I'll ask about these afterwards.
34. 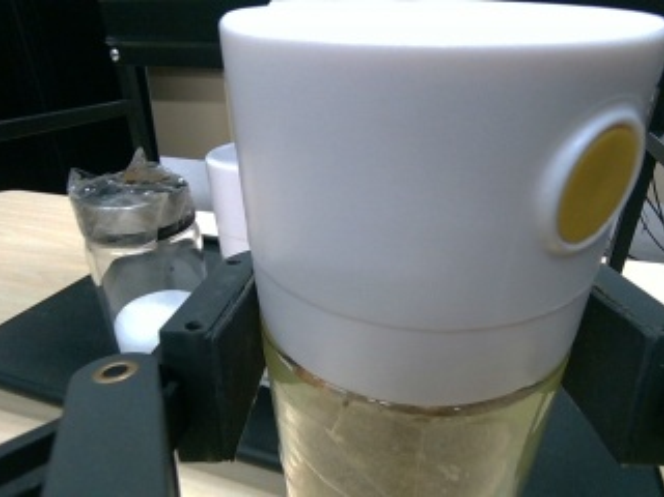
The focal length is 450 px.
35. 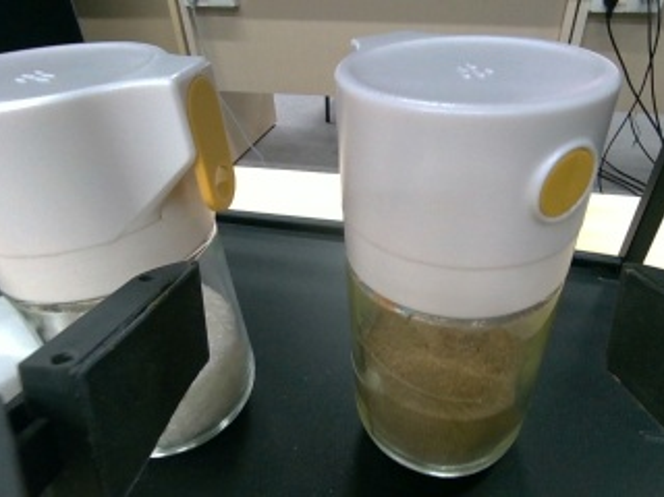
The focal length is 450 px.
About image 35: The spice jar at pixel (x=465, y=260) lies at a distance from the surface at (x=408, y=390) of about 5 centimetres.
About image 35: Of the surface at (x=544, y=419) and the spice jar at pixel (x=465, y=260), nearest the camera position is the spice jar at pixel (x=465, y=260).
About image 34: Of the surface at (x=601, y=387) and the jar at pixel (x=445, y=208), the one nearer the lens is the jar at pixel (x=445, y=208).
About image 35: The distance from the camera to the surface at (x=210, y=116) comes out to 11 centimetres.
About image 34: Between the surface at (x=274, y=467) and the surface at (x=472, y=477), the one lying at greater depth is the surface at (x=274, y=467).
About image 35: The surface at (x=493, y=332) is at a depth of 10 centimetres.
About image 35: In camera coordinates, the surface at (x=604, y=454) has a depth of 16 centimetres.
